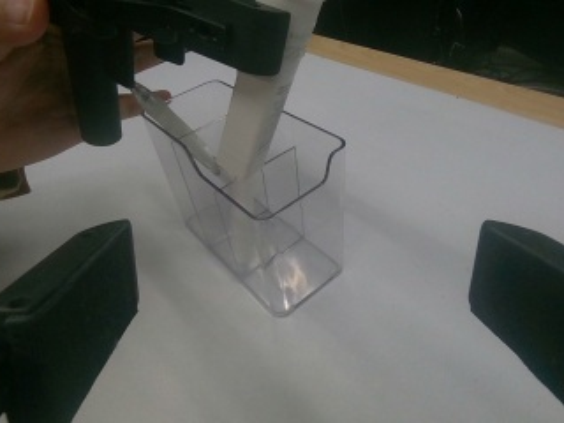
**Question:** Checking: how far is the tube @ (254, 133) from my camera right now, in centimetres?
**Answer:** Approximately 16.9 centimetres.

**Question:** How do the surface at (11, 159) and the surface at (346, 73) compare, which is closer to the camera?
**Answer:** The surface at (11, 159).

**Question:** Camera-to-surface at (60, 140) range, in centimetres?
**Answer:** Approximately 23.3 centimetres.

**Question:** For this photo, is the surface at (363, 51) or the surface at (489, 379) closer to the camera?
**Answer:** The surface at (489, 379).

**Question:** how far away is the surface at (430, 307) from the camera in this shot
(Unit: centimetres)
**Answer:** Approximately 23.9 centimetres.

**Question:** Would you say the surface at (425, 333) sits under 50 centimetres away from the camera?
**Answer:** Yes.

